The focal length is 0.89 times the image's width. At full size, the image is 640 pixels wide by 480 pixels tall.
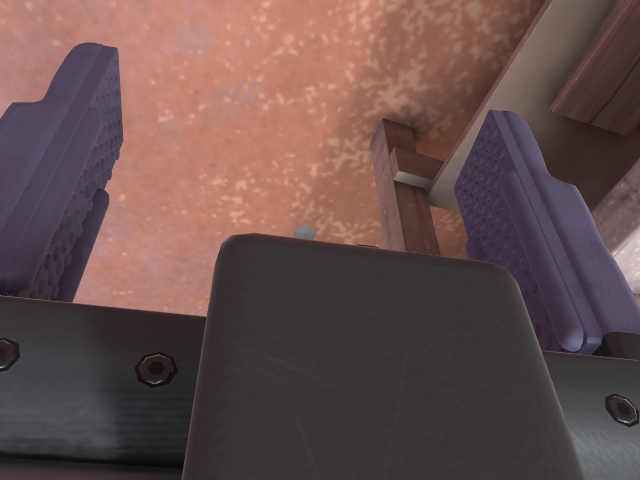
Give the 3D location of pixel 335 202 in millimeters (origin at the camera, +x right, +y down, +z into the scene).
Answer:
(38, -92, 1412)

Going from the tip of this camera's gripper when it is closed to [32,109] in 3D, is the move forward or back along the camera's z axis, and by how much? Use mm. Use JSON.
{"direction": "back", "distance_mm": 41}

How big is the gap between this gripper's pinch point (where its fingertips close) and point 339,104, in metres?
1.096

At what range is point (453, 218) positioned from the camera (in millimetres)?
1456

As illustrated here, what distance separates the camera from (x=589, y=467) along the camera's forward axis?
70 mm

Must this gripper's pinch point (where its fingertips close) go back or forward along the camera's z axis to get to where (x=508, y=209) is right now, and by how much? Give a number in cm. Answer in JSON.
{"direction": "back", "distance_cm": 2.7}

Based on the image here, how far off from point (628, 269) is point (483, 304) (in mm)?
474

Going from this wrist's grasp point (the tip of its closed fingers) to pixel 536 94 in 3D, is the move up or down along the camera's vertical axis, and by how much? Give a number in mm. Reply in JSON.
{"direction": "up", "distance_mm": 207}

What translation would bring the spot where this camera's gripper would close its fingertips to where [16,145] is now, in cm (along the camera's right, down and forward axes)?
(-5.1, 1.4, -5.0)

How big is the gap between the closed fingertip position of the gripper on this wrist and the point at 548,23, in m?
0.834

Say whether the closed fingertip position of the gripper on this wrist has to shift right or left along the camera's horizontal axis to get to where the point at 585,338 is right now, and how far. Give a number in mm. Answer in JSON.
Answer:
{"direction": "right", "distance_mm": 51}

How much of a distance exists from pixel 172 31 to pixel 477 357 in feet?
3.829

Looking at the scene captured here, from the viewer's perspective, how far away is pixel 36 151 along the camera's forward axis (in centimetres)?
10.5

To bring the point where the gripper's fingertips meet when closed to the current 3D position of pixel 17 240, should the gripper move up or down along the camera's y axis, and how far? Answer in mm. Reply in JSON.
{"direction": "down", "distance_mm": 31}

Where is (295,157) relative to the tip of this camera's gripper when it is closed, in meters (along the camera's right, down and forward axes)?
(-0.052, -0.158, 1.160)

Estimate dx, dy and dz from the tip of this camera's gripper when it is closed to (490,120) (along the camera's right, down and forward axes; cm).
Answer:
(4.9, 0.0, -0.4)

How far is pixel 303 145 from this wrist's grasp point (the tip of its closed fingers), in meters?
1.152

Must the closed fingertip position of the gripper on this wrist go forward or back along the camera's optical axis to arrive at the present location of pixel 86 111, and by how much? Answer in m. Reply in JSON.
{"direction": "back", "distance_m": 0.037}

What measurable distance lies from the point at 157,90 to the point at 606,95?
0.843m

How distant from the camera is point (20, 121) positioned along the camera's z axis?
0.110 meters
